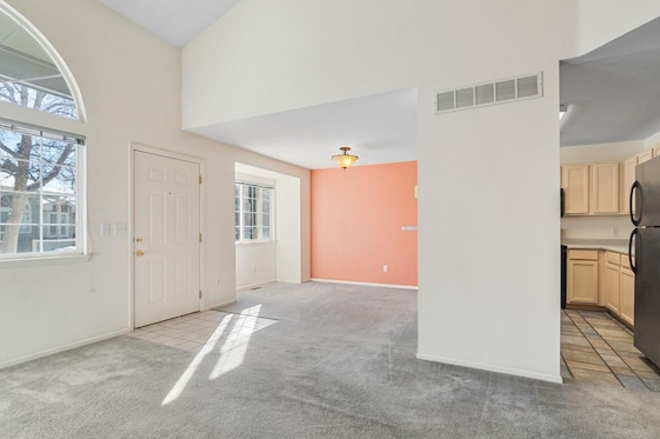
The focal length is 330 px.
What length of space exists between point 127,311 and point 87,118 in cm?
212

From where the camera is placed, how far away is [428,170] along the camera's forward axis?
2.90 metres

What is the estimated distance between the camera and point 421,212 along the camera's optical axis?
2.93 meters

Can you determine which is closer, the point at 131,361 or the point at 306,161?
the point at 131,361

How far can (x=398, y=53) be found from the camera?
3.02m

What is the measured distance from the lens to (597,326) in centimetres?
375

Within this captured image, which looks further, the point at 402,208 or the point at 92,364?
the point at 402,208

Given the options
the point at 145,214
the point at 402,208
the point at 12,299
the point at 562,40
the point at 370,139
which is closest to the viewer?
the point at 562,40

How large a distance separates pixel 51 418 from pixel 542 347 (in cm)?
342

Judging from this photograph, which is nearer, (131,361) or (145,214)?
(131,361)

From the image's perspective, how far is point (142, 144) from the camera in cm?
397

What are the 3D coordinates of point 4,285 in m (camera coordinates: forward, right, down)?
(2.85, -2.78, 0.57)

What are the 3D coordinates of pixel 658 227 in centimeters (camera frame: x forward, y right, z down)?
(248, 255, 7)

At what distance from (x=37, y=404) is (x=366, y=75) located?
11.9 feet

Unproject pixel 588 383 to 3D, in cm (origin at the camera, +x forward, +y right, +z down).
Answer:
(238, 196, 123)

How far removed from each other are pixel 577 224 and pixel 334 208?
172 inches

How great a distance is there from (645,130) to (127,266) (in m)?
6.56

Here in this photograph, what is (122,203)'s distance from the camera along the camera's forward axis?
376 centimetres

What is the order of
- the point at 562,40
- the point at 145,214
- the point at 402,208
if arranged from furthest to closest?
1. the point at 402,208
2. the point at 145,214
3. the point at 562,40

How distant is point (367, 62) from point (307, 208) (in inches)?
178

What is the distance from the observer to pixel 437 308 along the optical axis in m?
2.85

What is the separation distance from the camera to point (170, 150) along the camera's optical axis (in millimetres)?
4305

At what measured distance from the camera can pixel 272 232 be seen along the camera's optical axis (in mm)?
7576
